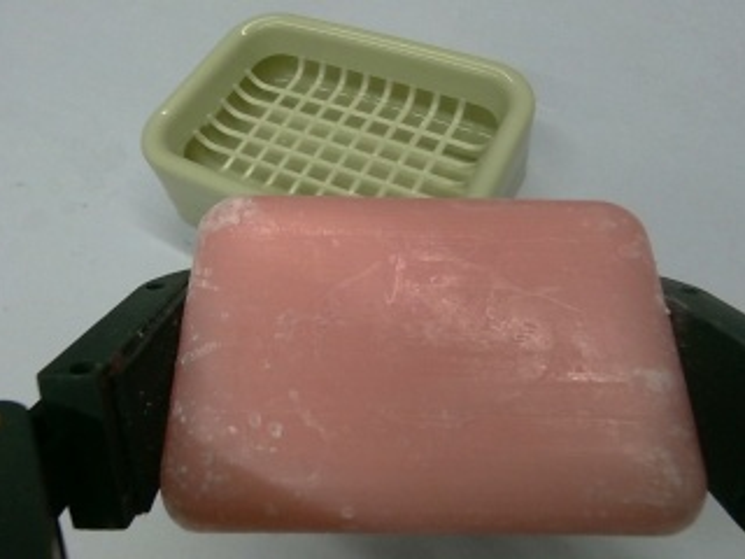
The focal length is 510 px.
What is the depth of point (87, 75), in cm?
24.7
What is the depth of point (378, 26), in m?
0.238
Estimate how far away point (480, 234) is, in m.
0.078
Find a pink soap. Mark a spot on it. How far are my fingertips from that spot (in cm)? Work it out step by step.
Where the fingertips would meet: pixel (411, 308), depth ≈ 11.2 cm
Pink soap: pixel (429, 383), depth ≈ 6.8 cm
Ahead = object depth - fingertip depth = 6.8 - 11.2 = -4.4 cm
Right of the fingertips ≈ -0.1 cm
Down from the fingertips ≈ 0.7 cm
Distance = √(ahead² + right² + down²) = √((-4.4)² + (-0.1)² + 0.7²) = 4.5 cm
